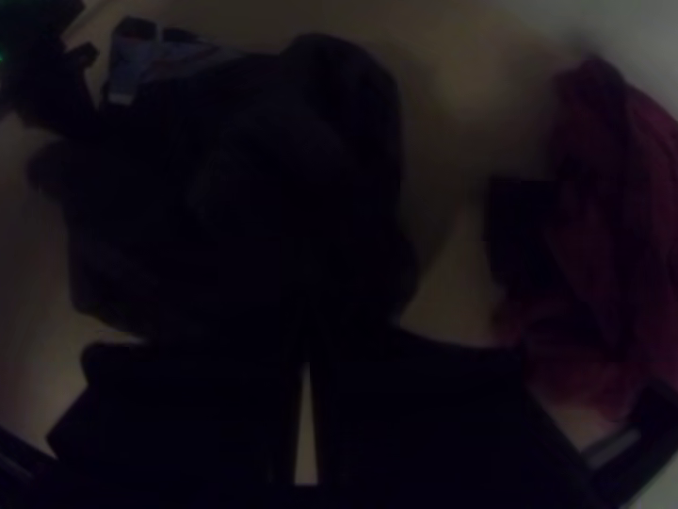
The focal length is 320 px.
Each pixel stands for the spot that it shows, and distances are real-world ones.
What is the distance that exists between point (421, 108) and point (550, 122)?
4.75 inches

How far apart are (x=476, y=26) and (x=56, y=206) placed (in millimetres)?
455

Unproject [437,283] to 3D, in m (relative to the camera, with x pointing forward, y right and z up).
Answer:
(0.189, 0.059, -0.018)

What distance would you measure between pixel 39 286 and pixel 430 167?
1.115 feet

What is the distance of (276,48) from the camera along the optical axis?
0.248m

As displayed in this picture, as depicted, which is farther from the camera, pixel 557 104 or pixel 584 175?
pixel 557 104

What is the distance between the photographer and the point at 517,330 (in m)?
0.159

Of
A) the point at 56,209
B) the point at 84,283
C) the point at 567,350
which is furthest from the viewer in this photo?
the point at 56,209

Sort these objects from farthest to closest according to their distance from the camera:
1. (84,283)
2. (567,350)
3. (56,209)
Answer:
(56,209) > (84,283) > (567,350)

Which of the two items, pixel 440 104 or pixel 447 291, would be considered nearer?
pixel 447 291

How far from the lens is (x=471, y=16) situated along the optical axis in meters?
0.258

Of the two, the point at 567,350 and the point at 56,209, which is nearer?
the point at 567,350

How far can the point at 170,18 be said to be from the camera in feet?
0.916

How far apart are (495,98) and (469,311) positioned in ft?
0.573

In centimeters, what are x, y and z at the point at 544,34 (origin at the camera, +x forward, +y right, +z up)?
(25.3, 25.0, 24.1)

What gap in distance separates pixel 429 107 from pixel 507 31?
0.558 feet

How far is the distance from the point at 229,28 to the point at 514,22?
322mm

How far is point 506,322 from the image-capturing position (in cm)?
16.8

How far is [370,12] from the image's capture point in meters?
0.259

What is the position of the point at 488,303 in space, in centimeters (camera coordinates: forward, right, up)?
(18.4, 9.2, -3.2)

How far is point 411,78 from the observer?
0.231 m

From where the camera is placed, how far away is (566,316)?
0.140m

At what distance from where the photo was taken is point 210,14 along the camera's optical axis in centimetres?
27.4
